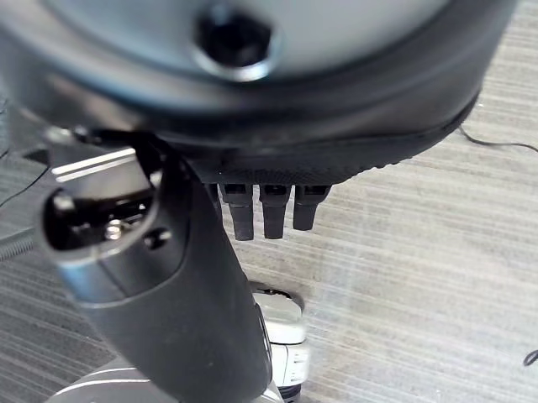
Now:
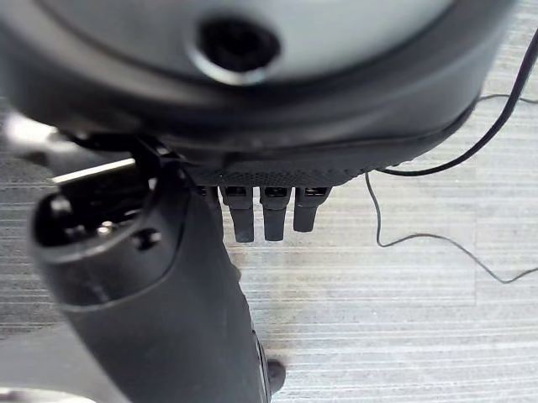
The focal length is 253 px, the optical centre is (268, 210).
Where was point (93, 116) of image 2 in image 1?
on the gripper
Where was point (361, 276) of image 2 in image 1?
[429, 344]
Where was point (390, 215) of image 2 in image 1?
[472, 286]
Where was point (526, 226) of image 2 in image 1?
out of view
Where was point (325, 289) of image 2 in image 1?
[385, 346]
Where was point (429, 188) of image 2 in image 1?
[521, 268]
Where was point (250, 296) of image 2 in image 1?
[304, 329]
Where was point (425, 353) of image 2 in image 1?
out of view
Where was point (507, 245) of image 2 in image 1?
out of view
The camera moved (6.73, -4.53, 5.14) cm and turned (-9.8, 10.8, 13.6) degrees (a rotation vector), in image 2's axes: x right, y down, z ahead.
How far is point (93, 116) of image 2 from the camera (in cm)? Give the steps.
In image 1: it moves with the camera, so can't triangulate
Depth ≈ 5.3 cm
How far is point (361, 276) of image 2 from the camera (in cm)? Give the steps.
In image 1: (429, 344)
Lens distortion: small
Without the rotation = (429, 344) rotated by (9.8, -10.8, -13.6) degrees = (380, 254)
Parallax in y = 254 − 276 = -22 px
Pixels from centre = 254 − 210 = 44 px
Depth = (focal length × move down − pixels from centre × move ahead) / parallax = (253 × (-4.53) − 44 × 5.14) / (-22) = (-1146.09 − 226.16) / (-22) = -1372.25 / (-22) = 62.4 cm
